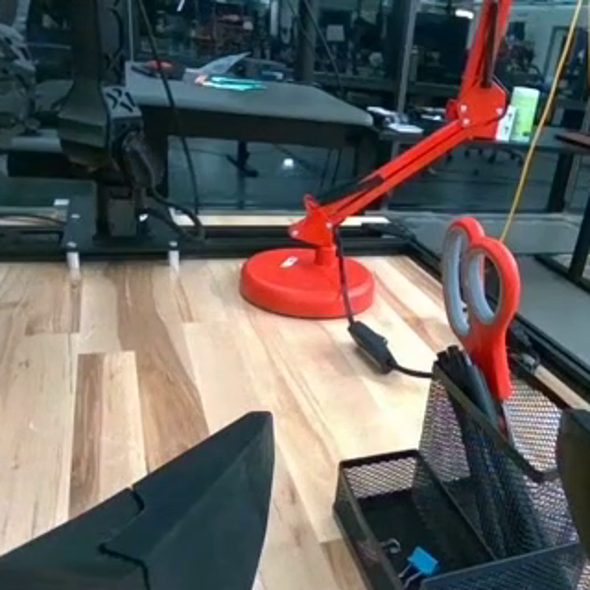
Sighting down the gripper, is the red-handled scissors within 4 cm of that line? nope
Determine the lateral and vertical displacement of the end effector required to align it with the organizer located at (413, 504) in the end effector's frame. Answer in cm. 1.7 to the right and 17.9 down
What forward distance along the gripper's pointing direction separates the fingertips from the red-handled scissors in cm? 23.3
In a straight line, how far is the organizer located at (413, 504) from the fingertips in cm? 28.5
